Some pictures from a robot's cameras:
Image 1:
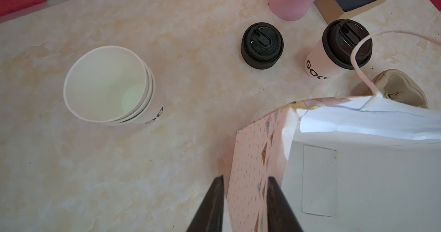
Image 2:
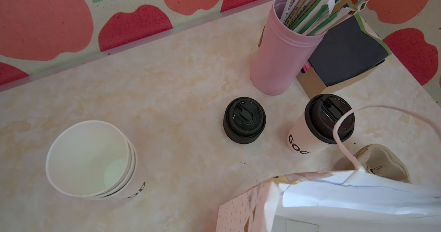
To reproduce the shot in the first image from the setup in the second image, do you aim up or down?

Down.

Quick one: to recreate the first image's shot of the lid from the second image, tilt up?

No.

